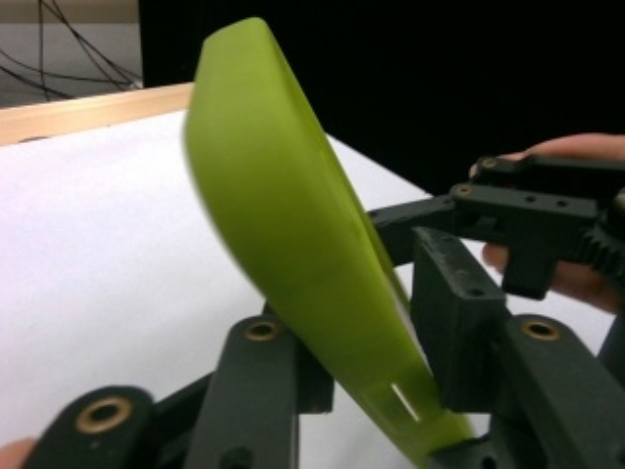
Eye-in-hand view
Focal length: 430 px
foreground pick, the spot at x=221, y=260 vs the spot at x=233, y=77:
The spot at x=233, y=77
the spot at x=38, y=38 camera range:
77.4 in
farther one between the spot at x=84, y=215 and the spot at x=10, y=425:
The spot at x=84, y=215
Euclidean distance the spot at x=38, y=38 to the spot at x=221, y=260:
87.3 in
the spot at x=407, y=411 depth from viewpoint:
3.2 in
